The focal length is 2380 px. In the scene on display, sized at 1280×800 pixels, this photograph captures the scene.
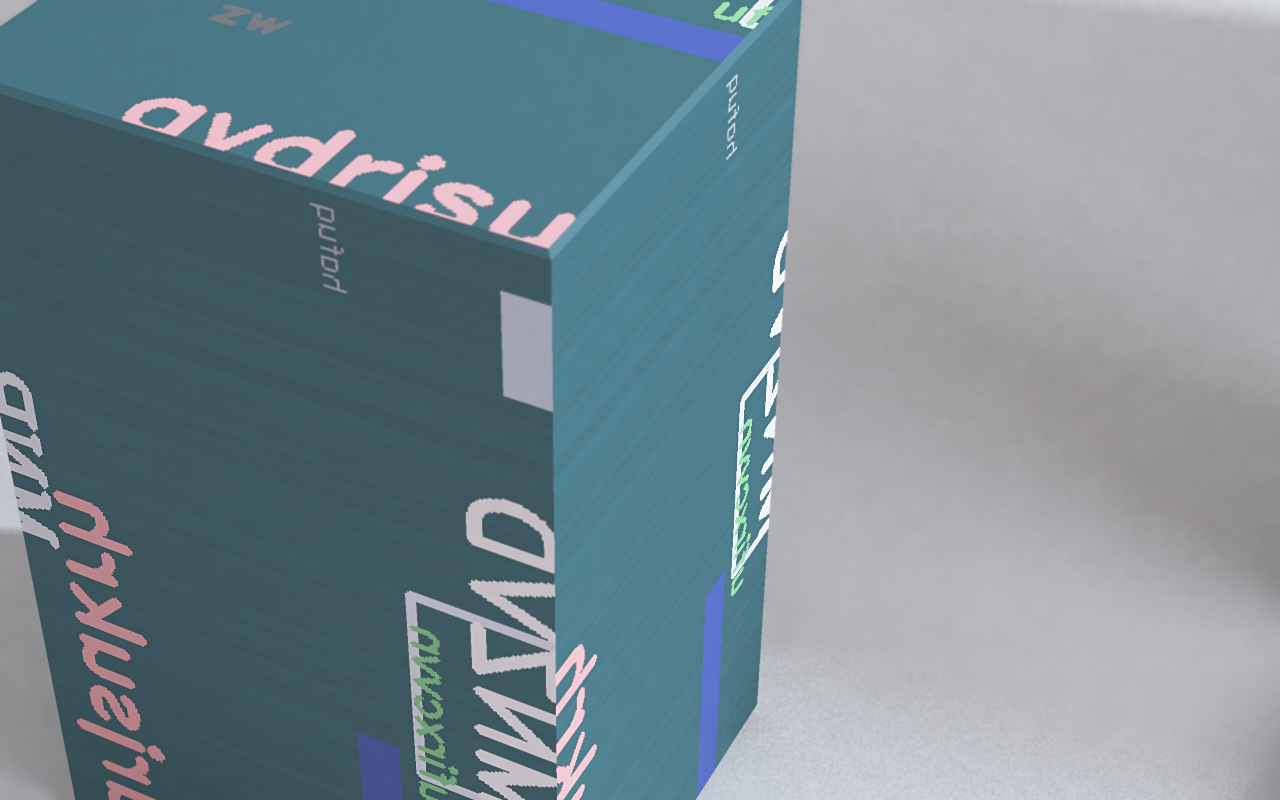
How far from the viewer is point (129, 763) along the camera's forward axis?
33.4 cm

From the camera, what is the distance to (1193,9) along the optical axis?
54.0 centimetres

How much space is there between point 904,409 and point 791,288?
0.134ft

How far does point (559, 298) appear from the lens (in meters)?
0.248

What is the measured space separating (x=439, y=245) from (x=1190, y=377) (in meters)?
0.220

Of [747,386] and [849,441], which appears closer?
[747,386]

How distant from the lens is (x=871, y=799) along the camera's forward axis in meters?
0.352

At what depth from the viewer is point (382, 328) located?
260 mm

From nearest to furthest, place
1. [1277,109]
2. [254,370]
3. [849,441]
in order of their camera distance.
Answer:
[254,370], [849,441], [1277,109]

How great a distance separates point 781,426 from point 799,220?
0.214 feet

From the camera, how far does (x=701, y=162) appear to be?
0.901ft

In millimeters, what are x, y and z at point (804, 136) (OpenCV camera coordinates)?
(34, -55, 495)

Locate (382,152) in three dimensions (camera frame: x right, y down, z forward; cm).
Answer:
(-2.8, -2.7, 25.7)

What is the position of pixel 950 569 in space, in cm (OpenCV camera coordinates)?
(5.1, 2.8, 39.1)

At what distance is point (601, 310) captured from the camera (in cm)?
26.0

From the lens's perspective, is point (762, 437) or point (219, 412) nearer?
point (219, 412)

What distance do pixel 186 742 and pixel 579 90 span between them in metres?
0.113

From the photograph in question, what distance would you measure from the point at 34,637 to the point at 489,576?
0.128 metres

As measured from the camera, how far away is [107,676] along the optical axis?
32.4 cm

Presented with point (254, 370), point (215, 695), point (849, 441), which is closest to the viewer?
point (254, 370)

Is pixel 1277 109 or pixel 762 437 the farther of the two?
pixel 1277 109

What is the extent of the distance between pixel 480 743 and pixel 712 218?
71mm

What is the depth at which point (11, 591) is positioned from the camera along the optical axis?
38.4 cm
